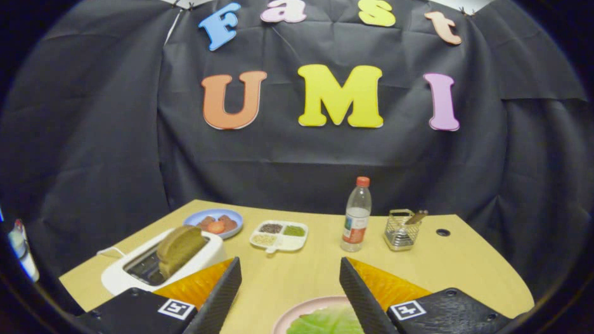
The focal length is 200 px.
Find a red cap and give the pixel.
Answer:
[363, 182]

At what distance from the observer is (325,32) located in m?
0.727

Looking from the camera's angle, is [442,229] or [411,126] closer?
[442,229]

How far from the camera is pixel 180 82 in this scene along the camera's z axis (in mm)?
797

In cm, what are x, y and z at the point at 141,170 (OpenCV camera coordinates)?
(-72.4, 1.5, 74.1)

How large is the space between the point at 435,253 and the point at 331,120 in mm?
671

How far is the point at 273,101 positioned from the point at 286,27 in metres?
0.452

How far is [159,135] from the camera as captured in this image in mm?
829

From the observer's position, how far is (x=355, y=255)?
0.473 m

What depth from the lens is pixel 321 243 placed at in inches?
21.13

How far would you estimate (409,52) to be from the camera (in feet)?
2.216

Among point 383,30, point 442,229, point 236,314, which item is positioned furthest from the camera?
point 383,30

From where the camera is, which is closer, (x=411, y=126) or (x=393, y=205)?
(x=411, y=126)

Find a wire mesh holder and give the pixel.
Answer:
(401, 229)

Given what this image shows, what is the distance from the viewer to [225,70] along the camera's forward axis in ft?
2.674

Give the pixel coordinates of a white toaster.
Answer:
(122, 278)

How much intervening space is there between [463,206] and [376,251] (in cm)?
66.4

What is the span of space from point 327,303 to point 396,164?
2.245 feet

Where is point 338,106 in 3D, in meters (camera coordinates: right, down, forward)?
(0.170, -0.283, 0.790)

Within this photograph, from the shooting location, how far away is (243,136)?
2.771 feet
